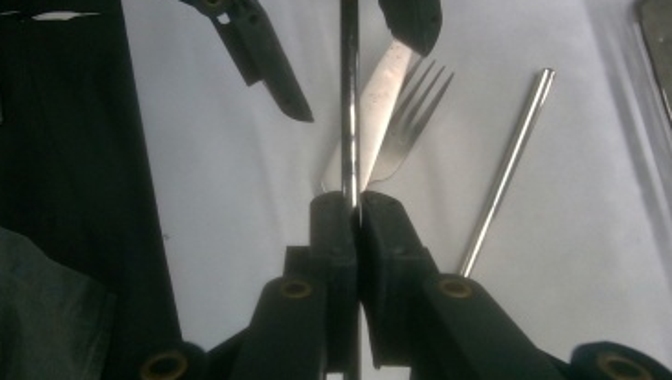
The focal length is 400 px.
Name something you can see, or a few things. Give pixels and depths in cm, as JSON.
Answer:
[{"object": "fork", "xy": [412, 114], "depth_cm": 20.8}, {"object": "knife", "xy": [379, 101], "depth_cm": 18.7}]

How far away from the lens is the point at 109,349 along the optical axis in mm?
244

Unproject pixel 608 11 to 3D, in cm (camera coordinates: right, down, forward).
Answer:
(14.6, -9.6, 22.2)

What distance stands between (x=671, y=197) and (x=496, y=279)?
10.2cm

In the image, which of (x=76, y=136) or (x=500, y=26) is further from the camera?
(x=76, y=136)

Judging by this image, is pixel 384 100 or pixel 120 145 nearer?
pixel 384 100

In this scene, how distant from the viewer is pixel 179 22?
20.5 centimetres

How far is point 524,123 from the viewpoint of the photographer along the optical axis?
0.212 meters

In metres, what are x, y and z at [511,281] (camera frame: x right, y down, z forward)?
(0.087, 0.046, 0.203)

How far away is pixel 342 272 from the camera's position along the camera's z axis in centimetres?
7.1

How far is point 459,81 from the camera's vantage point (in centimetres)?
21.2

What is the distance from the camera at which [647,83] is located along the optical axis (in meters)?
0.219

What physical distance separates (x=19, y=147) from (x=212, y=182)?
14.3 cm

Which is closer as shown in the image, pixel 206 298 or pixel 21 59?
pixel 206 298

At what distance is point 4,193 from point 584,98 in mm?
337

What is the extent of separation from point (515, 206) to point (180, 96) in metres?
0.180

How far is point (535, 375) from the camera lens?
5.0 cm

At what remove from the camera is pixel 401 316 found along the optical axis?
0.242 feet
